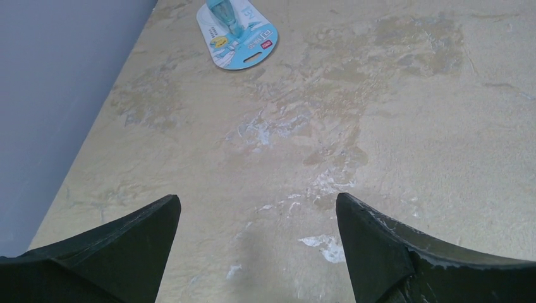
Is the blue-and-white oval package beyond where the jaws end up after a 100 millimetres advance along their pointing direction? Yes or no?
Yes
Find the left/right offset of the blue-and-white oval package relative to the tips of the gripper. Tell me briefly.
36 millimetres left, approximately.
